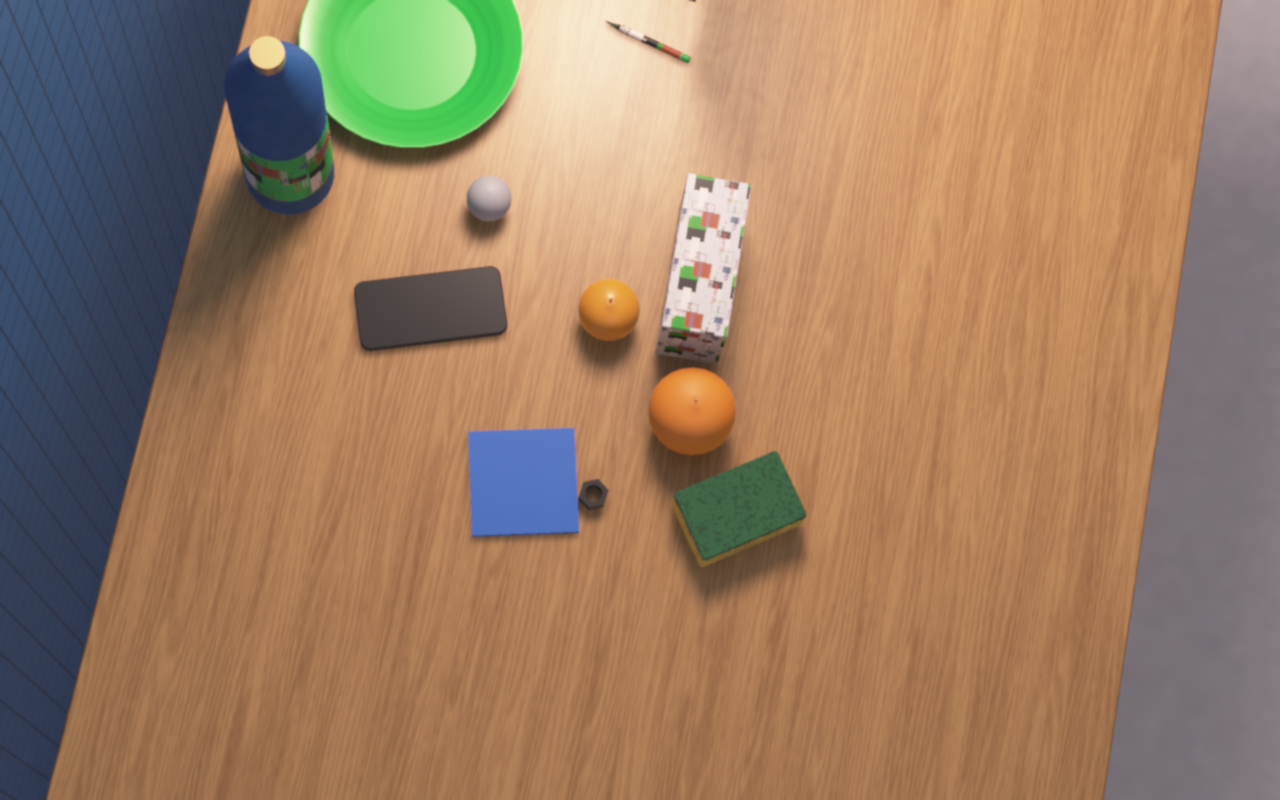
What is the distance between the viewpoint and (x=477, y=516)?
2.456 m

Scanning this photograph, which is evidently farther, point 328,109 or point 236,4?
point 236,4

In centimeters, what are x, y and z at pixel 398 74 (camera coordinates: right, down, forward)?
(-24.1, -32.5, 256.5)

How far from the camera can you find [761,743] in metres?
2.426

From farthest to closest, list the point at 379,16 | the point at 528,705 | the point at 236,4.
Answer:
the point at 236,4 → the point at 379,16 → the point at 528,705

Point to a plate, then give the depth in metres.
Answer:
[413,64], 2.568 metres

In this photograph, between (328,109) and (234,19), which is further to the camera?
(234,19)

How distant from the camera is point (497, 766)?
240.4cm

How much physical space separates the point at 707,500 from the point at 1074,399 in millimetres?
387

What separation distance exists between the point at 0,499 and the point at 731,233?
80.6 cm

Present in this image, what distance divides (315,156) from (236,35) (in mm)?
1115

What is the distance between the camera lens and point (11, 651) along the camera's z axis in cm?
283.8

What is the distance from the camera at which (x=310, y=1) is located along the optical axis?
2.555 meters

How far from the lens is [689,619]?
245.1cm

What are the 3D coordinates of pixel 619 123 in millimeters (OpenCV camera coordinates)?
(-21, -277, 2572)

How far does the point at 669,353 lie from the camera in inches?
98.65

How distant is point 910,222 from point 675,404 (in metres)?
0.329

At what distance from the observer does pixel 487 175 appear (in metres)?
2.549

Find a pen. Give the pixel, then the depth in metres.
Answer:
(651,42), 2.588 metres
